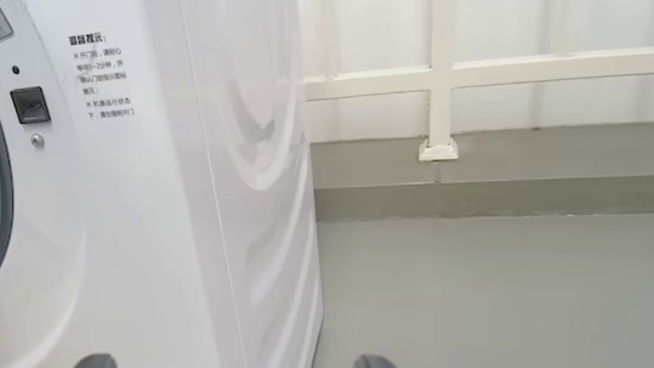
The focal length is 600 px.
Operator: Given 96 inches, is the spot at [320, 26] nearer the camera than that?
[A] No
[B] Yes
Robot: [B] Yes
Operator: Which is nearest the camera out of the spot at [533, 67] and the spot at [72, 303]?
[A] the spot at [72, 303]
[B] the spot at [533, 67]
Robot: [A] the spot at [72, 303]
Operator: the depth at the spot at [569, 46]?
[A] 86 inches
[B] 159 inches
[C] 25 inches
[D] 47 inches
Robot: [D] 47 inches
